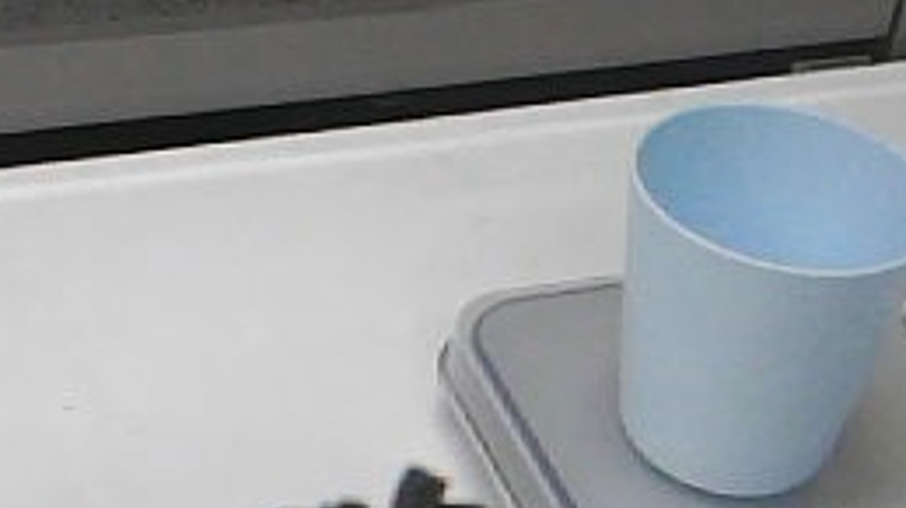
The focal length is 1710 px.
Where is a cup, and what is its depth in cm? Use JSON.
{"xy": [778, 222], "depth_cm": 45.3}
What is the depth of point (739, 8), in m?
0.703
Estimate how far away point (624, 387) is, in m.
0.456
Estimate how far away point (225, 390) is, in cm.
52.3
